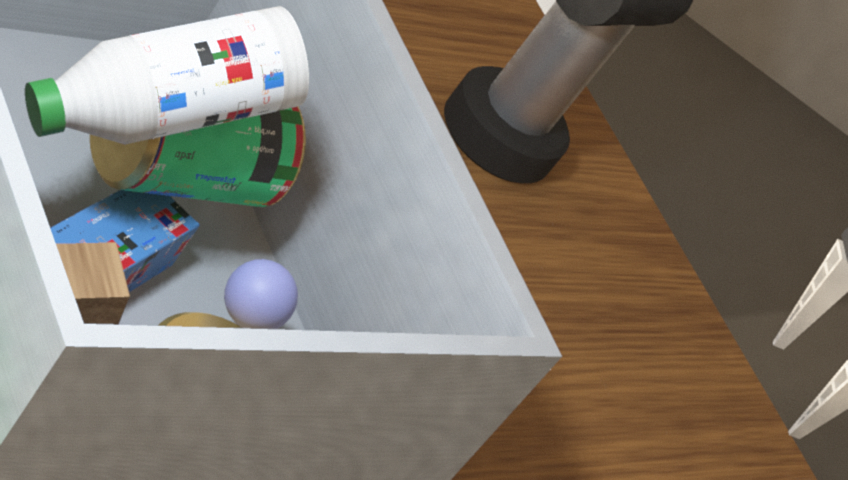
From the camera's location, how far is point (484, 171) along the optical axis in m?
1.471

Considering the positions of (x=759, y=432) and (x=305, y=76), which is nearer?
(x=305, y=76)

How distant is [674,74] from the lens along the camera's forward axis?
3530mm

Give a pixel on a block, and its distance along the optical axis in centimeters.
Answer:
(96, 280), 107.0 centimeters

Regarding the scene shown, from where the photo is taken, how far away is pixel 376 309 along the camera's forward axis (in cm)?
118.9

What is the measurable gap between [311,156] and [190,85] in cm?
17.9

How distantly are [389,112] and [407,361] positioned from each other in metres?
0.218

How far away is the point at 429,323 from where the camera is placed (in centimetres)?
114.9

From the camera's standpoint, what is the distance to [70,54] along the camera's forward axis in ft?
4.275

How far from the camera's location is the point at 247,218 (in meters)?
1.287

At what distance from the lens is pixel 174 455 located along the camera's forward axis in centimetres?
100.6

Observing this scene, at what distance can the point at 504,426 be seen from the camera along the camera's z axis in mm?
1290

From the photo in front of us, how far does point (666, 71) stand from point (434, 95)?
6.795 feet

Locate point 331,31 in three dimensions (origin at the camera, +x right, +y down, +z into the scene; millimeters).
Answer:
(-57, -129, 1239)

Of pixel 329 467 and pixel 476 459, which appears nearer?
pixel 329 467

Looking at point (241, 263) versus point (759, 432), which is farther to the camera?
point (759, 432)

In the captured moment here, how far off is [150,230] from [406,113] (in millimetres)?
165

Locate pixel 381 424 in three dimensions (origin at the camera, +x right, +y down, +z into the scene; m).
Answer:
(-0.023, 0.098, 1.063)
